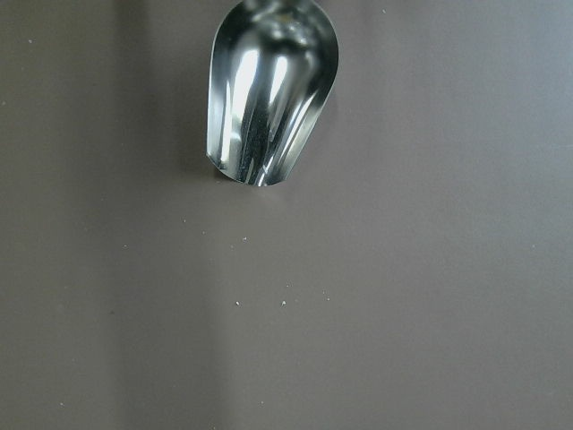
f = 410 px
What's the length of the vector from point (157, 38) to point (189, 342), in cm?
Somewhere around 26.0 cm.

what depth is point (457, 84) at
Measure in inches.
14.0 in.

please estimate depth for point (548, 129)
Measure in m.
I'd say 0.359 m.

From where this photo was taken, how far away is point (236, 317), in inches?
The camera is 13.9 in from point (236, 317).

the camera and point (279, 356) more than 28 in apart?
No

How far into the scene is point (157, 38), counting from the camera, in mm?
Its depth is about 350 mm.

